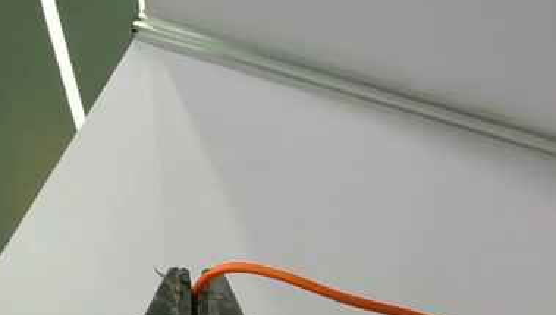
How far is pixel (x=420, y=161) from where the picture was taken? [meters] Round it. I'd say 0.94 meters.
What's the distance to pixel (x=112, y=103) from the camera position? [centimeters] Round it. The depth is 95 centimeters.
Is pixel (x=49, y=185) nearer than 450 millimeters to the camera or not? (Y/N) N
